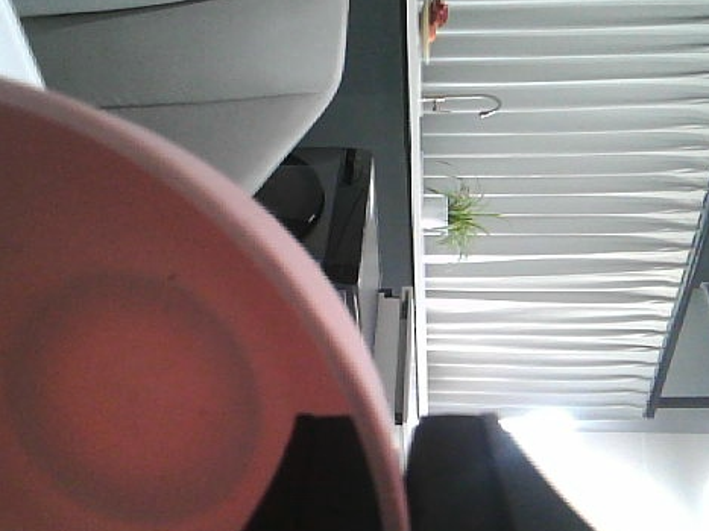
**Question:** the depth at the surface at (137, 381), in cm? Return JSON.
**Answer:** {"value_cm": 16.7}

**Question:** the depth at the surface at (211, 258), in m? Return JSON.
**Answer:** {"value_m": 0.147}

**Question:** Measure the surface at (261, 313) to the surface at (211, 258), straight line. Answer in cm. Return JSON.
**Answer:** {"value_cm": 1.5}

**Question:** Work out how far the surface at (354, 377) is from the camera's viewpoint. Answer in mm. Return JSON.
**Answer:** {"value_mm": 97}

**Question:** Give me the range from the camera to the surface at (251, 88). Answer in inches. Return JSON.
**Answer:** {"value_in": 39.6}

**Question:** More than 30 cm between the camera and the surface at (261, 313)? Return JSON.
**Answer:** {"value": false}

